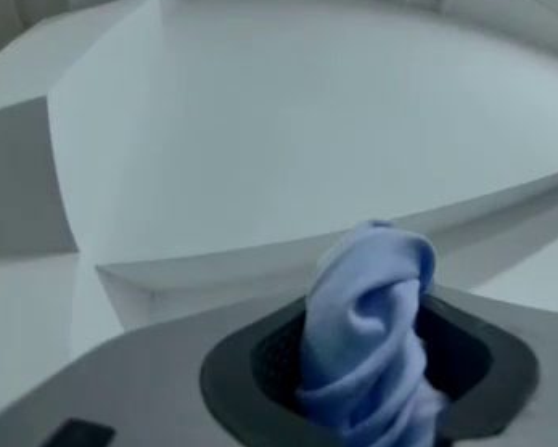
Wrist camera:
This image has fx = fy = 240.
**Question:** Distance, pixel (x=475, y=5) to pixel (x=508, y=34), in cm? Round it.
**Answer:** 62 centimetres

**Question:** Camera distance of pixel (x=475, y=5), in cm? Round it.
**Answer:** 97 centimetres

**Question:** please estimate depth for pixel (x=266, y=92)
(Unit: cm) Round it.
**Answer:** 50 centimetres

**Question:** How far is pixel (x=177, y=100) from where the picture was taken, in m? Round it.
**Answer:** 0.49 metres

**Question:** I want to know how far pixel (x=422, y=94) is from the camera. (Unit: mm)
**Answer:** 505 millimetres

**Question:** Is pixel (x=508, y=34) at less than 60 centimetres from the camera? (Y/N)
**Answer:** N

